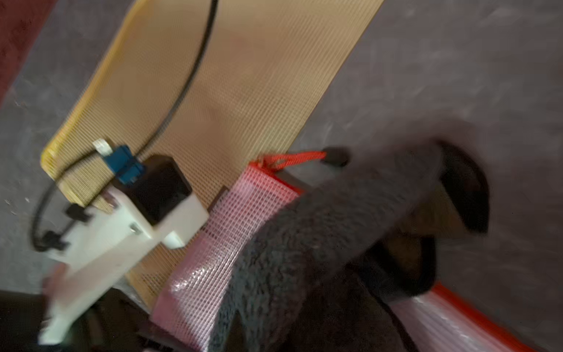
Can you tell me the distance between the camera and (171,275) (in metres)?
0.200

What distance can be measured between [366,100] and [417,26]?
6.2cm

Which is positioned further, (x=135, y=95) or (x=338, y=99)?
(x=135, y=95)

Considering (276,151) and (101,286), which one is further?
(276,151)

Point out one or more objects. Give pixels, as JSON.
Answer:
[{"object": "dark fuzzy cloth", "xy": [313, 234]}]

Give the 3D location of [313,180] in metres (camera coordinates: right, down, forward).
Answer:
(0.023, 0.003, 0.189)

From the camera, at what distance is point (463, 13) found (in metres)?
0.190

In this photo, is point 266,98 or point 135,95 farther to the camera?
point 135,95

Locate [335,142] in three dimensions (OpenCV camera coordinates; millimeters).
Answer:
(40, -23, 192)

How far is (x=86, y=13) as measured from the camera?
0.319 m

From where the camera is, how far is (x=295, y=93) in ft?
0.687

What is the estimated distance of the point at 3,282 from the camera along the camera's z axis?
0.824ft

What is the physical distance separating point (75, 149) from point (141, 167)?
20.9cm

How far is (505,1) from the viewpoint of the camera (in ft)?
0.605

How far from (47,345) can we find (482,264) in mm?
234

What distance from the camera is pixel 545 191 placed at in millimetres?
154

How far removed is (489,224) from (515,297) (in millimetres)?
38

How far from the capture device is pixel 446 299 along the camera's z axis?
15.0 cm
